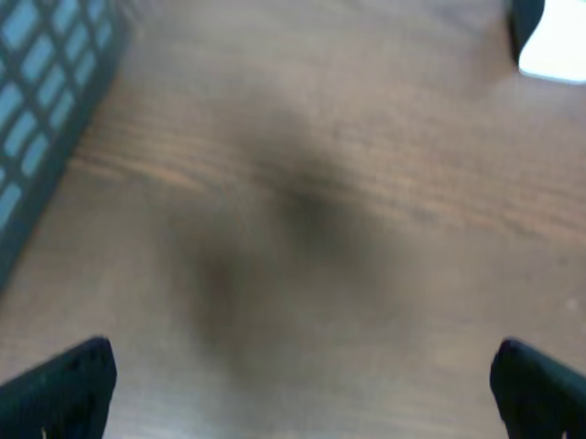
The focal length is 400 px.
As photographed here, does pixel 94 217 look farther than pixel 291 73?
No

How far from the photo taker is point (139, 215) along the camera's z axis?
0.950 ft

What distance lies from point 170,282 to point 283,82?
0.199 meters

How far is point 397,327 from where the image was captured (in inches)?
10.90

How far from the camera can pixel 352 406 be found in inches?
9.96

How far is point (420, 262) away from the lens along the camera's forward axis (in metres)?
0.298

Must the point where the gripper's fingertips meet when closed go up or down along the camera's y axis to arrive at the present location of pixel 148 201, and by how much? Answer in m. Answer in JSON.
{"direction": "up", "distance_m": 0.047}

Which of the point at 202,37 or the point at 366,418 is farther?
the point at 202,37

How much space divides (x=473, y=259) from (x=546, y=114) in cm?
18.3

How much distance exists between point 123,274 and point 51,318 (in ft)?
0.164

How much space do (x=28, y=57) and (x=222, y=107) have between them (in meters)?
0.148

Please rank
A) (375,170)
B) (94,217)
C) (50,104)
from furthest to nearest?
(375,170)
(94,217)
(50,104)

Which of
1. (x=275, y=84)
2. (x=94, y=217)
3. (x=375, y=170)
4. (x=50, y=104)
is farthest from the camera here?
(x=275, y=84)

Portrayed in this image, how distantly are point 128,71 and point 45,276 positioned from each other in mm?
183

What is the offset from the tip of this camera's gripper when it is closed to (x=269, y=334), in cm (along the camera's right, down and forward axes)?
(-1.7, 4.3, 17.1)

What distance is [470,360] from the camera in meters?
0.273

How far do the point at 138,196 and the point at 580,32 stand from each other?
40.8cm

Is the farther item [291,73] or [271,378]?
[291,73]

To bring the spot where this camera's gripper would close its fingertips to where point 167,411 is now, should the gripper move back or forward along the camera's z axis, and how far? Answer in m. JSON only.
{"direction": "forward", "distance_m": 0.146}

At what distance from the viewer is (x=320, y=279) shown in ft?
0.933

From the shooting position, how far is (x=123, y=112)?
323 millimetres

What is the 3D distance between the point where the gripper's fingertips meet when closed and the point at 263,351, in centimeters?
17.5

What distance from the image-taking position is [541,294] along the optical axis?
0.298 m

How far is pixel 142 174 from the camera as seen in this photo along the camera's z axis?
30.3 cm

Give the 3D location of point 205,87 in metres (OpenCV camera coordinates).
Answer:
(-0.075, -0.114, 0.343)

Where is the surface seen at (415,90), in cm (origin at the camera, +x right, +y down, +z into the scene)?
(11.4, -12.0, 36.7)

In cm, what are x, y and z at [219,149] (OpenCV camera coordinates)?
(-5.9, -5.6, 31.9)
